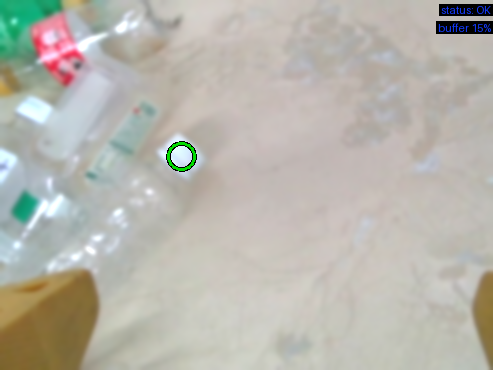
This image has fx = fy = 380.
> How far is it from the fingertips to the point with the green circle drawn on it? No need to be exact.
~8 in
